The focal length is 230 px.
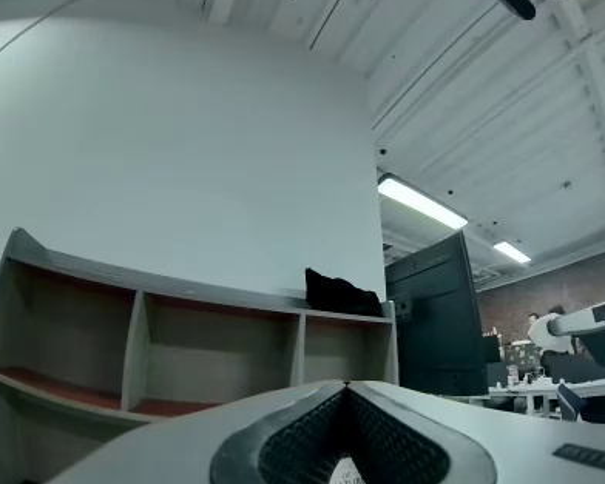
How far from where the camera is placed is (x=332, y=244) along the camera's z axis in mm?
741

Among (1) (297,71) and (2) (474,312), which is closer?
(2) (474,312)

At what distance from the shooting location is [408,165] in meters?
2.092

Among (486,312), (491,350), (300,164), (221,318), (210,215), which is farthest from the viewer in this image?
(486,312)

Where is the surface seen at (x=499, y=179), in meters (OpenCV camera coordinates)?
(2.121, -0.748, 1.973)

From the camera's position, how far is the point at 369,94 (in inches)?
61.26

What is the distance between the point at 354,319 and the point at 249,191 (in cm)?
47.0

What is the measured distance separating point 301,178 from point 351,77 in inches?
41.73

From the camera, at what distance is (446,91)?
1.377 metres

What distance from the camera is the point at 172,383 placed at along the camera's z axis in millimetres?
432

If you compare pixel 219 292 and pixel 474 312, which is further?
pixel 474 312

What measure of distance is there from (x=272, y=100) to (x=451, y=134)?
5.383 feet

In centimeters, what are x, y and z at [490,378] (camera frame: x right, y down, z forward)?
(178.5, 132.8, 156.8)

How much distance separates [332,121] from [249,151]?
1.607 feet

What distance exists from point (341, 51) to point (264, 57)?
0.612m

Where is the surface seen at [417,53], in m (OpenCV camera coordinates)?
(0.701, -1.288, 1.202)

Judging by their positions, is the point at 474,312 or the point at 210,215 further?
the point at 474,312

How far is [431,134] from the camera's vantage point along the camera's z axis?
173.5 centimetres

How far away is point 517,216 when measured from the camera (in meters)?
2.423

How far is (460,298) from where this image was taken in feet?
2.646

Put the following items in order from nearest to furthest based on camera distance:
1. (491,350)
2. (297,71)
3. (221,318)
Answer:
(221,318) < (297,71) < (491,350)

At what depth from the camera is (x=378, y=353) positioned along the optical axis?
568mm

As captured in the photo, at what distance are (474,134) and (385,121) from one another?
2.724 feet
